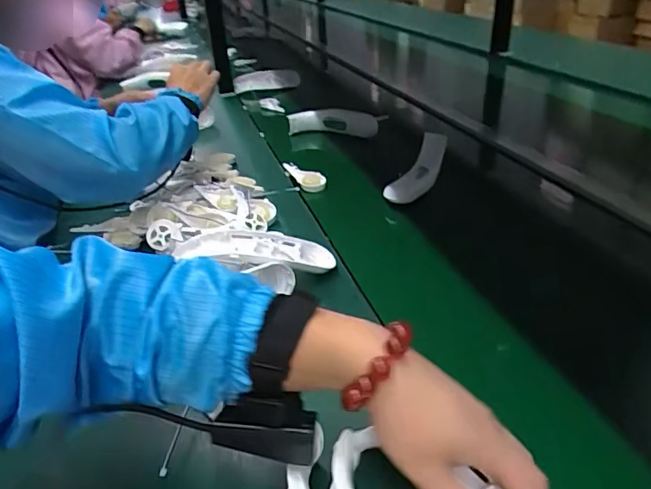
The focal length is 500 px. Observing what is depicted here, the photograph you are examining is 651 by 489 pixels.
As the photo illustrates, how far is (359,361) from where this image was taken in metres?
0.31

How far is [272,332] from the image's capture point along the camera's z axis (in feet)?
1.05

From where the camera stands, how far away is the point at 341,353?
0.31 metres

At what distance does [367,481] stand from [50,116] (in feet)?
1.75

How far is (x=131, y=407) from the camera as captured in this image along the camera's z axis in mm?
320

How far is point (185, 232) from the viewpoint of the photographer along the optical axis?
660 mm

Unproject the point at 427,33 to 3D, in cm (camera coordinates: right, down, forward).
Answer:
(39.4, -82.2, 194.3)

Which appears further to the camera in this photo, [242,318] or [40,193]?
[40,193]

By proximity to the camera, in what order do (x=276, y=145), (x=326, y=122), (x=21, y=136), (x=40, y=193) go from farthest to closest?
(x=276, y=145), (x=326, y=122), (x=40, y=193), (x=21, y=136)

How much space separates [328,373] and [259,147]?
2.378 feet

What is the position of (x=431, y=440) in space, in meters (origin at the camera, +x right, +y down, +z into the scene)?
(0.064, 0.119, 0.303)

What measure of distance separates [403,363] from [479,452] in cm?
6.7

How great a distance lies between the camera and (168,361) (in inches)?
12.48

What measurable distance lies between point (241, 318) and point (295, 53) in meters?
2.46

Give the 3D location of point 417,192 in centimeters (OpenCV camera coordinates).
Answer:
(14.9, -8.4, 80.9)

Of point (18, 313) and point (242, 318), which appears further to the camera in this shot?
point (242, 318)

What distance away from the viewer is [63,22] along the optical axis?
1.46 metres

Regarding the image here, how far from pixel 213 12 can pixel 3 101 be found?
0.71 meters

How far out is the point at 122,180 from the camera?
24.36 inches

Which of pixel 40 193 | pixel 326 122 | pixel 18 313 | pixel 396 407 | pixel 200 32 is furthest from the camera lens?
pixel 200 32

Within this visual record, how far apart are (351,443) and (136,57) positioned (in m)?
1.63

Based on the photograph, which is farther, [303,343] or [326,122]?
[326,122]

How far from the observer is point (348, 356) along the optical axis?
31.2 cm
